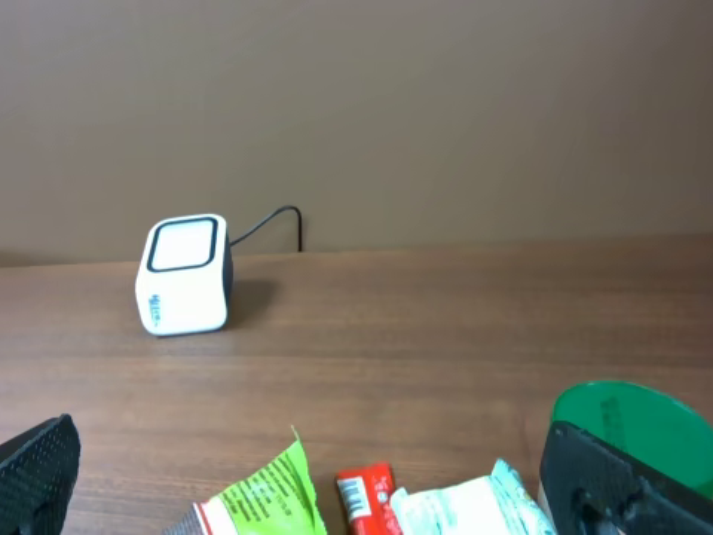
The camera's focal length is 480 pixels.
the scanner seen at [187, 275] depth value: 47 centimeters
lens-to-spot at pixel [230, 101] distance: 56 centimeters
the spot at pixel [274, 305] depth: 52 centimeters
3D distance between the scanner seen at [187, 275] and the spot at pixel [464, 400]: 28 centimeters
farther target (the spot at pixel [410, 427], the spot at pixel [572, 97]): the spot at pixel [572, 97]
